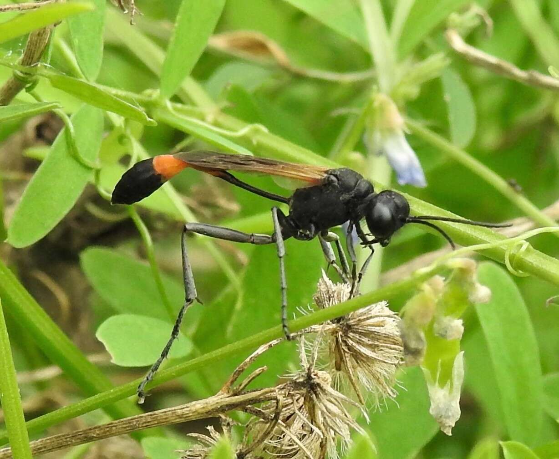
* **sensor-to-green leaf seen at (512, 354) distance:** 73 mm
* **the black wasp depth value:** 82 mm
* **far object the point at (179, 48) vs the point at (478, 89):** the point at (478, 89)
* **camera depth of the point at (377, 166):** 94 mm
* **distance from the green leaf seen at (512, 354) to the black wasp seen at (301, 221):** 18 mm
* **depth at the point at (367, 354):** 67 mm
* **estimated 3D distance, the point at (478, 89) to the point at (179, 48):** 46 mm
